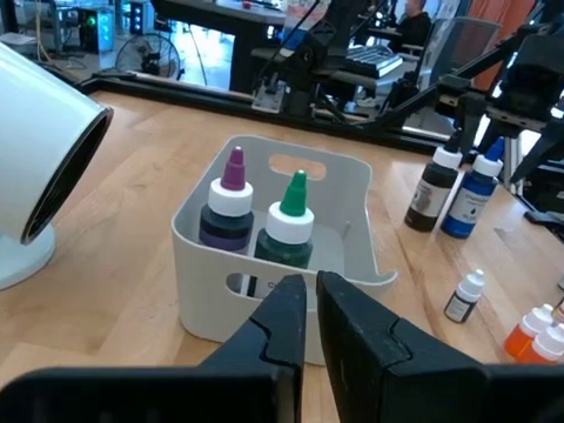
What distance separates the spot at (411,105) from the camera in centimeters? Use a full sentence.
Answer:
From the lens, the spot at (411,105) is about 68.9 cm away.
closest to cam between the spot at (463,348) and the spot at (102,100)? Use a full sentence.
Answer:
The nearer to the camera, of the spot at (463,348) and the spot at (102,100), is the spot at (463,348).
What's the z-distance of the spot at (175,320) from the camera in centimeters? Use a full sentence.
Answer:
The picture puts the spot at (175,320) at a depth of 26.9 cm.
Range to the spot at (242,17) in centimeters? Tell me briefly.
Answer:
The camera depth at the spot at (242,17) is 104.2 cm.
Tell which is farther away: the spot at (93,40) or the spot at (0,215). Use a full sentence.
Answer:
As for the spot at (93,40) and the spot at (0,215), the farther away is the spot at (93,40).
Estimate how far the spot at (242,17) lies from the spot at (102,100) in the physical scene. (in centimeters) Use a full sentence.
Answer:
The estimated distance from the spot at (242,17) to the spot at (102,100) is 55.9 cm.
